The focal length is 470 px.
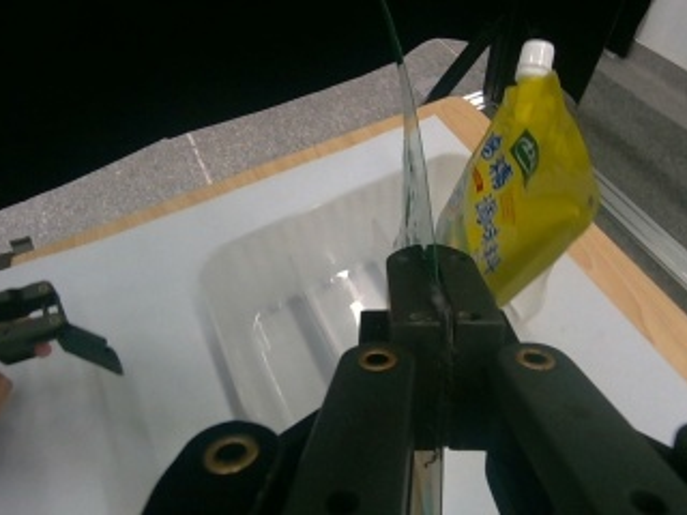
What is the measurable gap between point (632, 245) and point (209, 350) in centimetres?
114.7

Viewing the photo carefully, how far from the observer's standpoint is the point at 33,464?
36.7 cm

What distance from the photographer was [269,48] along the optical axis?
1.270m

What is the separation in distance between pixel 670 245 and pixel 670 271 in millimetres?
82

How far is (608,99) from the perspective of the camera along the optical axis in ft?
4.912

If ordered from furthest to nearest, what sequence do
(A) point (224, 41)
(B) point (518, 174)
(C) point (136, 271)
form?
(A) point (224, 41) → (C) point (136, 271) → (B) point (518, 174)

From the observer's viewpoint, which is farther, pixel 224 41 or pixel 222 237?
pixel 224 41

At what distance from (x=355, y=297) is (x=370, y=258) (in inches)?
1.56

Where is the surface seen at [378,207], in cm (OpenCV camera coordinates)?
(3.0, -4.2, 38.8)

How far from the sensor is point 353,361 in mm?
72

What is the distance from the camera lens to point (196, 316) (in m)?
0.424

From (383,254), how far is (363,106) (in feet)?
4.070

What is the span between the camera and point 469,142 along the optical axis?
531 millimetres

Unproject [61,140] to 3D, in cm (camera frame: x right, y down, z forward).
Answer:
(-69.8, -29.1, 121.7)

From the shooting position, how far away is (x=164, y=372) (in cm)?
39.7

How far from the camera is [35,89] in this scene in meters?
1.092

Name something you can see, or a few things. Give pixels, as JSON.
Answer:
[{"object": "green pouch", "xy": [411, 177]}]

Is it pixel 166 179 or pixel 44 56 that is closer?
pixel 44 56
